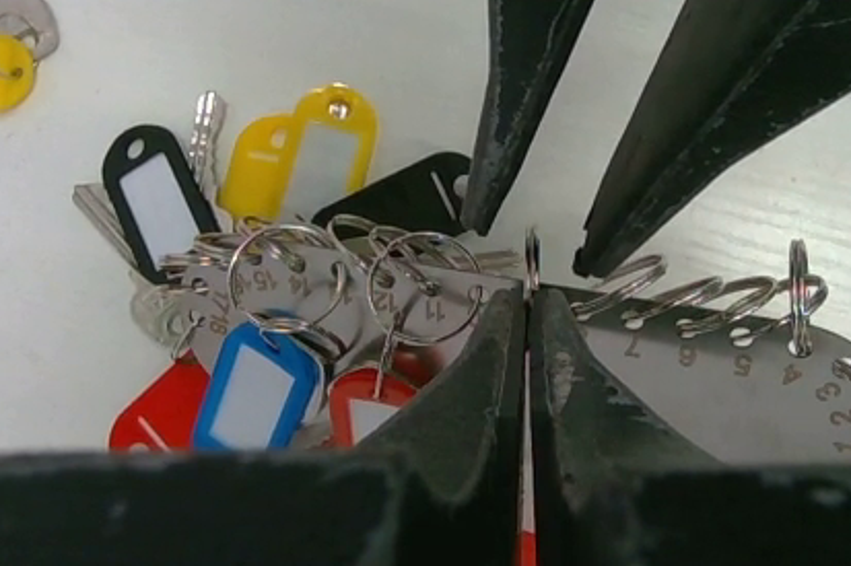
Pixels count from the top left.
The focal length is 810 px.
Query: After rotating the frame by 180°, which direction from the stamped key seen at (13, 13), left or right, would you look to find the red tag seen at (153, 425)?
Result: left
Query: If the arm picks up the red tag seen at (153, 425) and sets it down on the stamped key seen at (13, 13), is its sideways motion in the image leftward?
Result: yes
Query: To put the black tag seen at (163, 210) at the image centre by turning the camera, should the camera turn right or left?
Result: left
